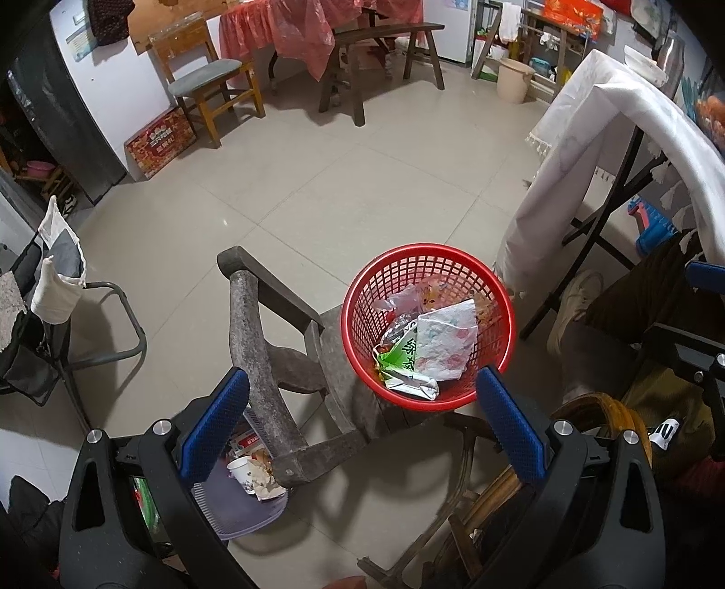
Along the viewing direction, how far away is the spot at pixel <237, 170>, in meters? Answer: 1.008 meters
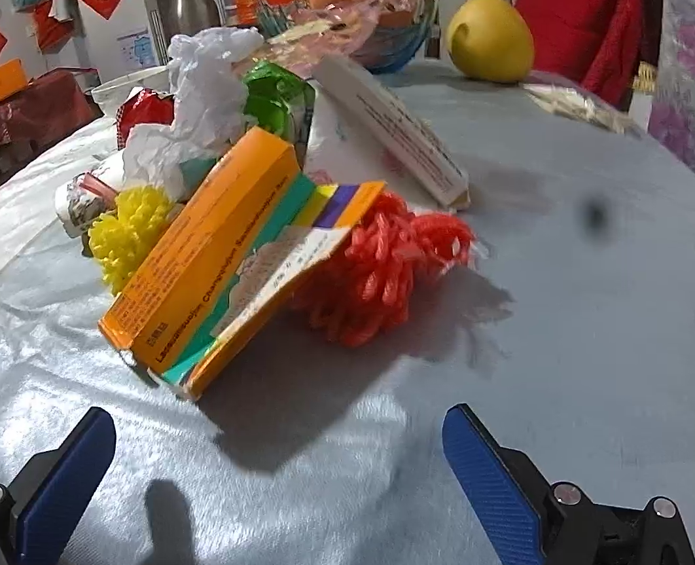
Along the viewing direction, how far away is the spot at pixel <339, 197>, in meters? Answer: 0.147 meters
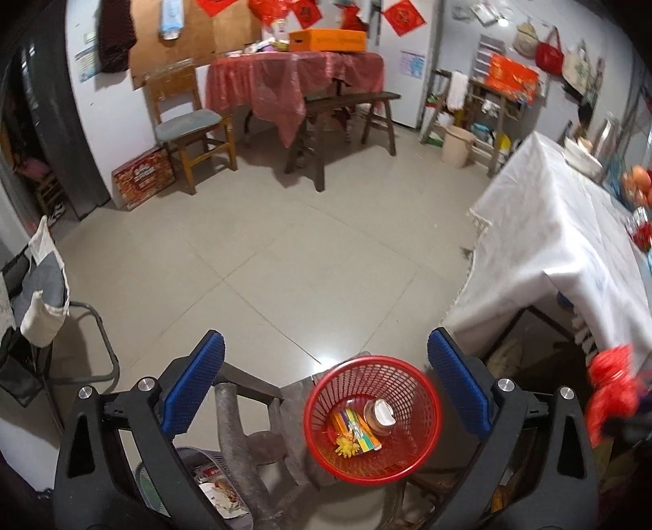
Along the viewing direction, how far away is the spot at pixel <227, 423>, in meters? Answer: 0.212 meters
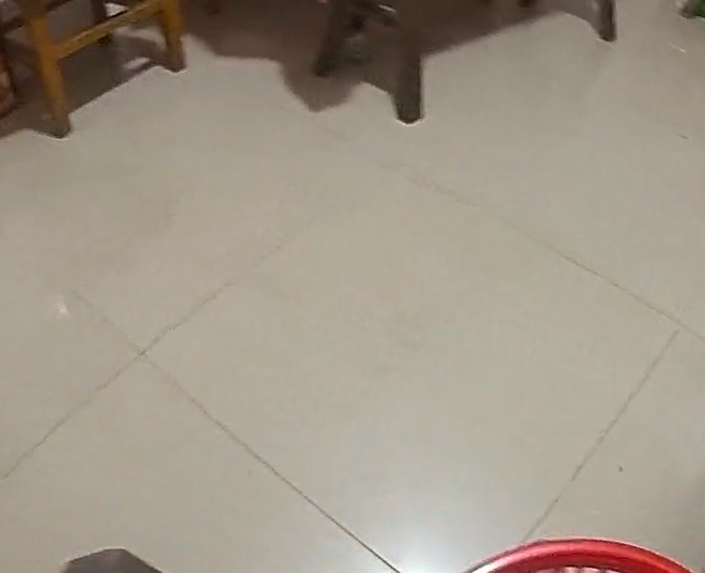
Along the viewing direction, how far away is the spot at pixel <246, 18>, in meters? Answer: 1.587 meters
